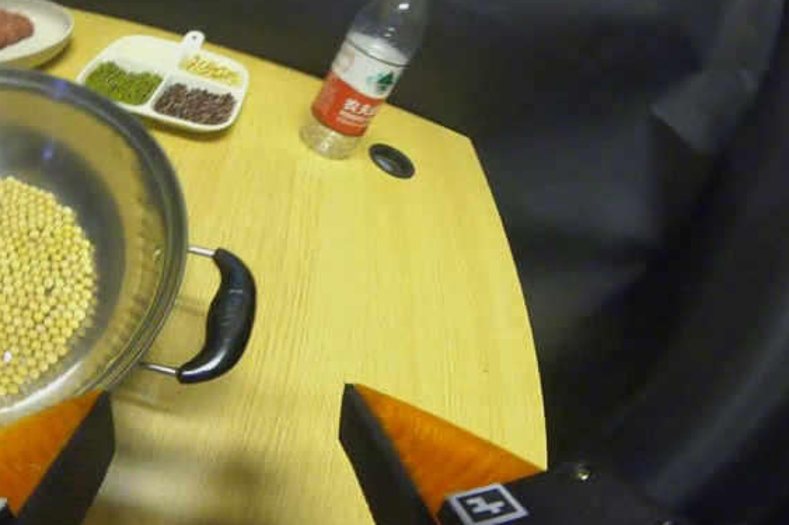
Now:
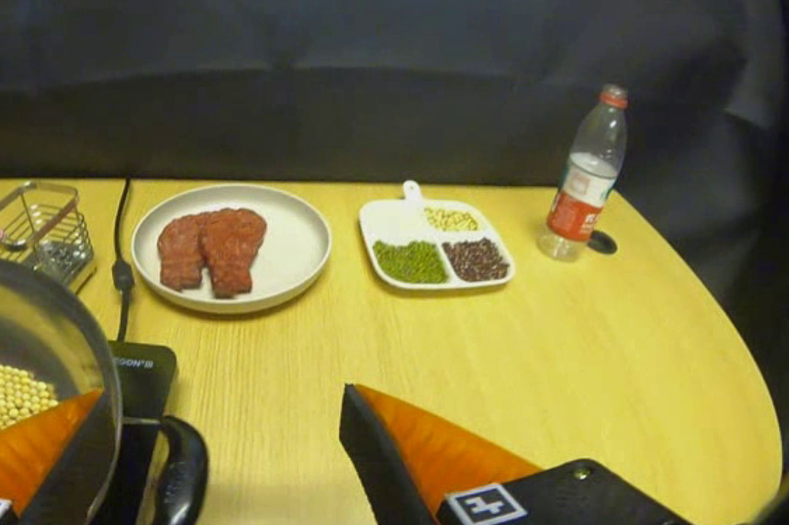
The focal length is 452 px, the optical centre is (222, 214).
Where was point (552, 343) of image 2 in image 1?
[207, 211]
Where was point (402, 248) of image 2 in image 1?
[130, 73]
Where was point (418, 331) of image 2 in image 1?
hidden
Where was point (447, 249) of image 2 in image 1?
[175, 88]
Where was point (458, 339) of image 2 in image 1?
hidden
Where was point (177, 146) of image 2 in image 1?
out of view
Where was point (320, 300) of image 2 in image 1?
hidden
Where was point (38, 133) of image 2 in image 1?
out of view
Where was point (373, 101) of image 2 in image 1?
out of view
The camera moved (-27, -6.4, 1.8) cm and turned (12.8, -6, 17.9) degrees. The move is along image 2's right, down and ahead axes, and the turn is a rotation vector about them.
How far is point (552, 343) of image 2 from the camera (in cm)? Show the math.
Match in image 1: (207, 211)
Lens distortion: too large to triangulate
Depth by eye ≈ 32.1 cm
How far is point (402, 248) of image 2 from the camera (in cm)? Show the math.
Match in image 1: (130, 73)
Lens distortion: too large to triangulate
Depth by eye ≈ 45.1 cm
